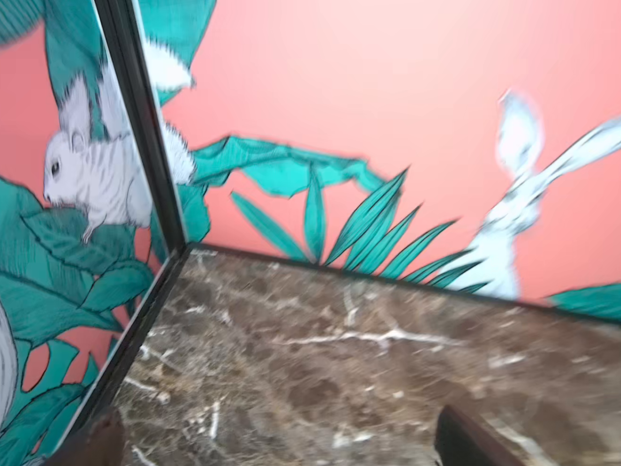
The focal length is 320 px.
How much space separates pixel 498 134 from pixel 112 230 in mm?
506

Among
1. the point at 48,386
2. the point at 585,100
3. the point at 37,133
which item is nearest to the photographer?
the point at 37,133

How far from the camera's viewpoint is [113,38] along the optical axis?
0.357m

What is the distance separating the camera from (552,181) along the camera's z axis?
1.449ft

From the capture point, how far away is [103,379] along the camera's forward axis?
0.408m

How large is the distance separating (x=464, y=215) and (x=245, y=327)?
352 mm

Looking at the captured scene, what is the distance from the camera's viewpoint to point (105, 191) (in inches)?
15.15

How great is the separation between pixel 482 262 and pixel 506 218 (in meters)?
0.081

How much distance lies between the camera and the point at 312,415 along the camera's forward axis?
0.377 meters

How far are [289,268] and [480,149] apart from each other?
312 millimetres

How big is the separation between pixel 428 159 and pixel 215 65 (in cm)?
29.6

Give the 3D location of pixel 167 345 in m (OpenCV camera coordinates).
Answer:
(-0.197, 0.144, 0.412)

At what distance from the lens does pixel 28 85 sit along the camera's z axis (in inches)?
10.54

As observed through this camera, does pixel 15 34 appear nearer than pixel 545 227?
Yes

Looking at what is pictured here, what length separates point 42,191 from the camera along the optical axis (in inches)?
11.51

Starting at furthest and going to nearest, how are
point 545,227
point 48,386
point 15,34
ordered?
point 545,227
point 48,386
point 15,34

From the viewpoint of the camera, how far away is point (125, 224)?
17.12 inches

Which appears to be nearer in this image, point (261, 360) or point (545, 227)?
point (261, 360)

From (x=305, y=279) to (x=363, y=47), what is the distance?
12.36 inches

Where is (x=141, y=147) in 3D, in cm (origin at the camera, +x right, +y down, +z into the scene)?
(-24.4, -11.5, 43.8)

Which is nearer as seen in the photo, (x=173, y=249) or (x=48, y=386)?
(x=48, y=386)

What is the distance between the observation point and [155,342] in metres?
0.411

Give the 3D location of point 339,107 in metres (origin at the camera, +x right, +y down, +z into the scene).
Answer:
(0.034, -0.146, 0.409)
